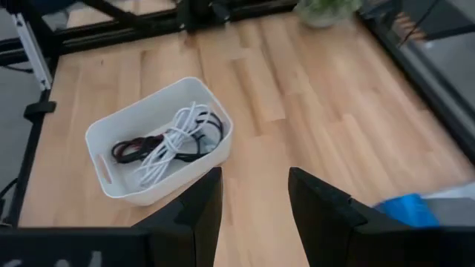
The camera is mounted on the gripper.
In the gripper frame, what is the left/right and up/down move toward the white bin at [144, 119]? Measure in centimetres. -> 17.4 to the left, 6.6 down
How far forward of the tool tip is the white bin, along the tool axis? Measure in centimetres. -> 30.9
